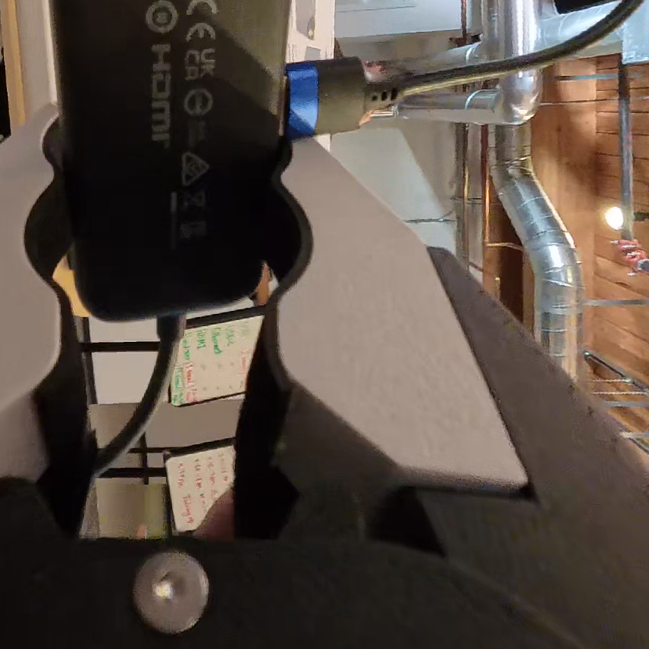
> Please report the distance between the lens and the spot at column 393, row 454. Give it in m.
The spot at column 393, row 454 sits about 0.073 meters away.
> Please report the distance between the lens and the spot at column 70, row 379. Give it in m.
The spot at column 70, row 379 sits about 0.074 meters away.
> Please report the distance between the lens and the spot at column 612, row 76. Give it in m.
The spot at column 612, row 76 sits about 3.715 meters away.
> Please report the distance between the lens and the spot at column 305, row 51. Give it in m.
The spot at column 305, row 51 sits about 0.475 meters away.
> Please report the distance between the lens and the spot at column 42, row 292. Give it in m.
The spot at column 42, row 292 sits about 0.077 meters away.
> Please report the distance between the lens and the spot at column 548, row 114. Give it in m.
The spot at column 548, row 114 sits about 4.086 meters away.
